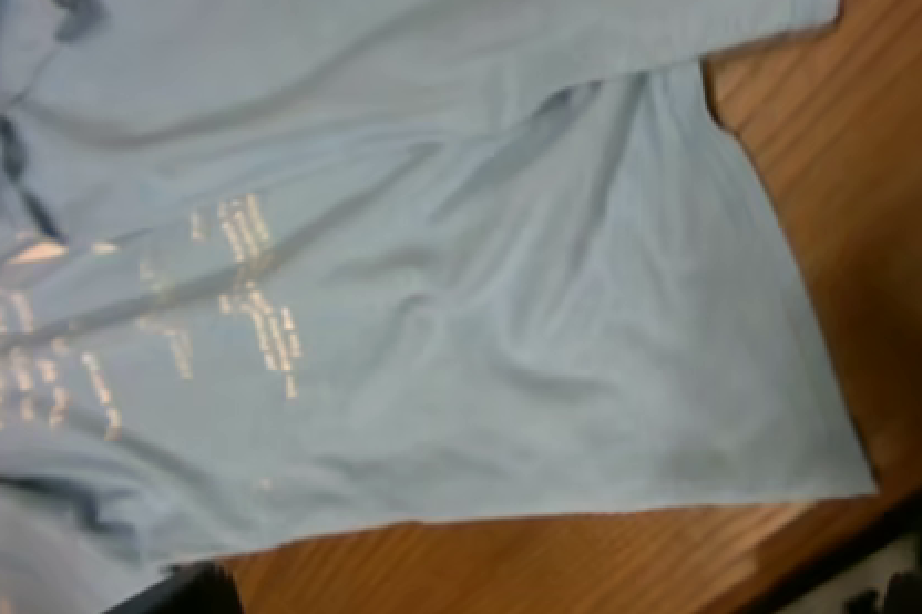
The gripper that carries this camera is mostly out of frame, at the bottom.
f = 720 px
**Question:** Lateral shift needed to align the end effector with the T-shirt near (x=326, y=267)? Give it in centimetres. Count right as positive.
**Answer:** -11.1

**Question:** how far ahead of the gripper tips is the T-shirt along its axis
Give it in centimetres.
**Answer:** 25.0

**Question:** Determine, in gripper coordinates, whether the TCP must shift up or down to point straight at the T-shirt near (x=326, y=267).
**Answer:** down

